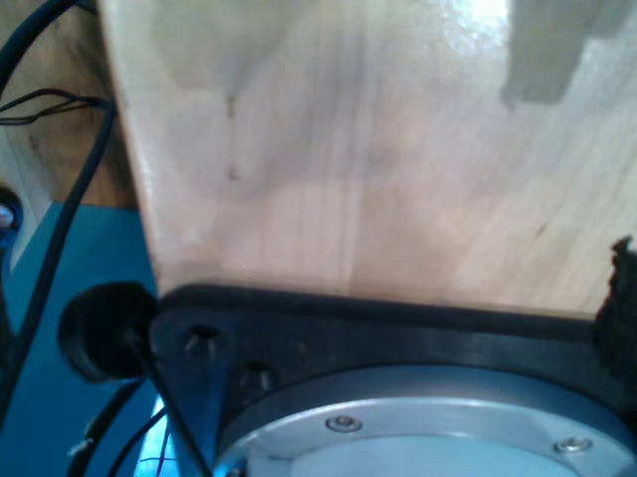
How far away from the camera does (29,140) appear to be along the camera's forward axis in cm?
110.2

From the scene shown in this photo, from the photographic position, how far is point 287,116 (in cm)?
10.2

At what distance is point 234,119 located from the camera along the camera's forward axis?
103 mm

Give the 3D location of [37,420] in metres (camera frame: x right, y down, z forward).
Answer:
(-0.420, 0.269, 0.922)

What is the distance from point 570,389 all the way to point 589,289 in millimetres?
28

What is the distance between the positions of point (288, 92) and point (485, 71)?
0.102ft

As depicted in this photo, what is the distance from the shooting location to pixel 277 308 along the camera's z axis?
0.436 ft

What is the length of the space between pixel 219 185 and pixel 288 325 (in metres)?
0.038

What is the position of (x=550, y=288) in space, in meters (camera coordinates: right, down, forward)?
(0.049, 0.010, 0.127)

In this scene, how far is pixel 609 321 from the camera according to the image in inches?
5.15

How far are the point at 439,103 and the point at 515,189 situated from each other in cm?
2.3

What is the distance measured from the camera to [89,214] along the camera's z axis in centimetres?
118.8

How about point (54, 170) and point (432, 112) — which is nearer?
point (432, 112)

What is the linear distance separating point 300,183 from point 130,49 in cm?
3.6

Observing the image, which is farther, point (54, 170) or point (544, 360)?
point (54, 170)

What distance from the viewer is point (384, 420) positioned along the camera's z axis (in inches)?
5.48

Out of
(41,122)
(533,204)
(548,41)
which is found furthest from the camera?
(41,122)

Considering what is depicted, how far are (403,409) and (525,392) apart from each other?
0.027 meters

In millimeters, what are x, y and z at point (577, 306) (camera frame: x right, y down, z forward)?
(56, 14, 131)

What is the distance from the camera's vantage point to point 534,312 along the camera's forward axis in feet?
0.436

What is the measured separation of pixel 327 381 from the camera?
0.450 feet

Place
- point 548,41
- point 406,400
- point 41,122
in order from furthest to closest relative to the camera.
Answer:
point 41,122, point 406,400, point 548,41

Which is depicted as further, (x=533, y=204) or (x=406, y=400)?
(x=406, y=400)
